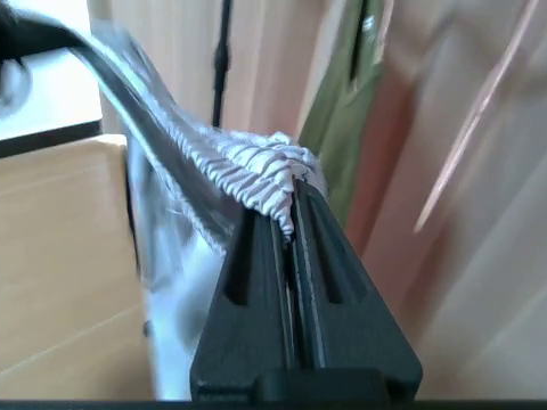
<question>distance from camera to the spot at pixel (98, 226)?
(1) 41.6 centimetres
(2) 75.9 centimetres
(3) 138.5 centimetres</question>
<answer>3</answer>
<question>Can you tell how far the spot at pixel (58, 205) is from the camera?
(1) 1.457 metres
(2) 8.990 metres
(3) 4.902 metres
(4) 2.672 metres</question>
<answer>1</answer>
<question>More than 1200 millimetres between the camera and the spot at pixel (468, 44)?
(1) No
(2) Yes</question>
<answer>1</answer>
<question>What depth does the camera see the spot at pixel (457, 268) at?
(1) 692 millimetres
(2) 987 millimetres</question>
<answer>1</answer>
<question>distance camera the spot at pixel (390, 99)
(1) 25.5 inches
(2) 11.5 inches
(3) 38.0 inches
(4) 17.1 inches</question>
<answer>1</answer>
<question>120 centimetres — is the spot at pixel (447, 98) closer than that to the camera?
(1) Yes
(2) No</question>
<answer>1</answer>
